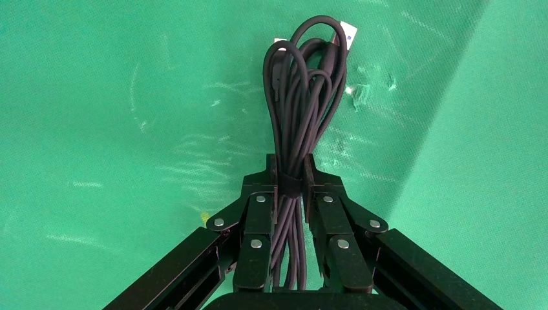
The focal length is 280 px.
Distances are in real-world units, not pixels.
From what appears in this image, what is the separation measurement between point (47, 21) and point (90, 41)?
0.085ft

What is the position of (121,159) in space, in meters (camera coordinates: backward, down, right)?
(-0.178, 0.001, -0.097)

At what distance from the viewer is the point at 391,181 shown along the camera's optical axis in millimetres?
182

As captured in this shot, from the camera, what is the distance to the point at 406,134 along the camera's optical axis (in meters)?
0.176

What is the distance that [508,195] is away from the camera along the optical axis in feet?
0.604

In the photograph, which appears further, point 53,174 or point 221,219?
point 53,174

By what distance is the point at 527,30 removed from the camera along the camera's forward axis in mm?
164

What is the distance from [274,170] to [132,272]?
0.131 m

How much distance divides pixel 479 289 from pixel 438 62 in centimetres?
16.1

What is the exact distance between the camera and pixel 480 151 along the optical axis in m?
0.178

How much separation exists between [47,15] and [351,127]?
19.1 centimetres

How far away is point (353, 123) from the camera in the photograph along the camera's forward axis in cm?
17.4

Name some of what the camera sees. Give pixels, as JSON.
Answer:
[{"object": "data cable", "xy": [304, 84]}]

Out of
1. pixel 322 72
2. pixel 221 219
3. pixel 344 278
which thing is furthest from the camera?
pixel 322 72

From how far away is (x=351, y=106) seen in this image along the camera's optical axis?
17.2 centimetres

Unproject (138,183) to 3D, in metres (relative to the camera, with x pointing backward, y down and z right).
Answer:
(-0.182, 0.016, -0.088)

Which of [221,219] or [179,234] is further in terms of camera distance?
[179,234]

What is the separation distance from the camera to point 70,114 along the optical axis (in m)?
0.173
